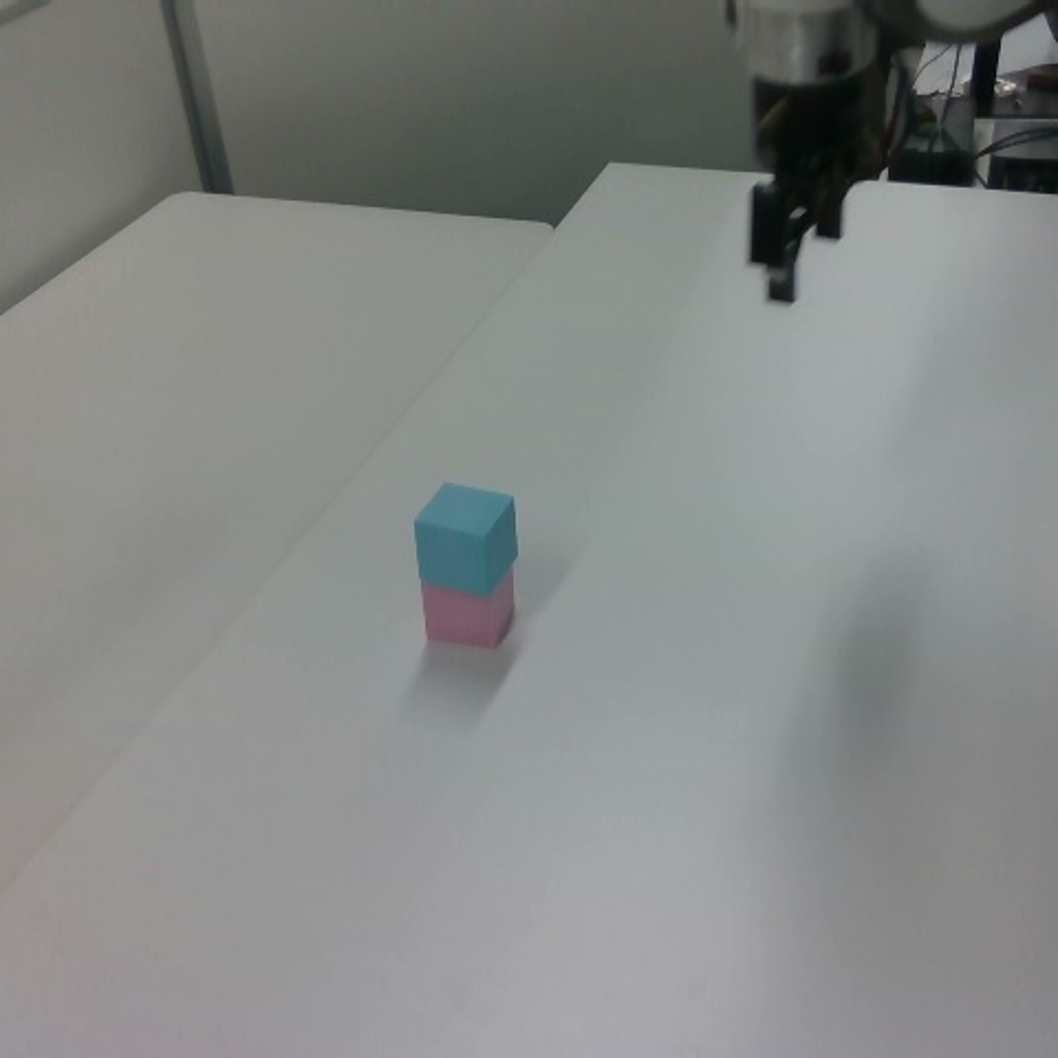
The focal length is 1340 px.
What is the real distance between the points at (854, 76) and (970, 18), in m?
0.158
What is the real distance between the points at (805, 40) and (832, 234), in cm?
21.5
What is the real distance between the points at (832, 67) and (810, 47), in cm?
2.1
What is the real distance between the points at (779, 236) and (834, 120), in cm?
8.4
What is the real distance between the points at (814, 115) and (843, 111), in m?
0.020
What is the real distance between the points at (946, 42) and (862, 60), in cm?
10.3
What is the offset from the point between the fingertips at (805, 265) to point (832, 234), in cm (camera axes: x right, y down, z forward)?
2.5, -2.8, 2.1
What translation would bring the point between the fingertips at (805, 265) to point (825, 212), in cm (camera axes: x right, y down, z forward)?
1.8, -4.3, 1.1
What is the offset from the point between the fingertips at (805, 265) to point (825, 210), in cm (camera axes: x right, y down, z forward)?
1.7, -4.5, 1.0
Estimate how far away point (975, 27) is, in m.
0.760
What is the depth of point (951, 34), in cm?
76.8
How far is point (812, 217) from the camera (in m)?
0.959
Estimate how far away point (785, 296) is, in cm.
98.8
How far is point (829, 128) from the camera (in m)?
0.912
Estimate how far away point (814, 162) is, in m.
0.949
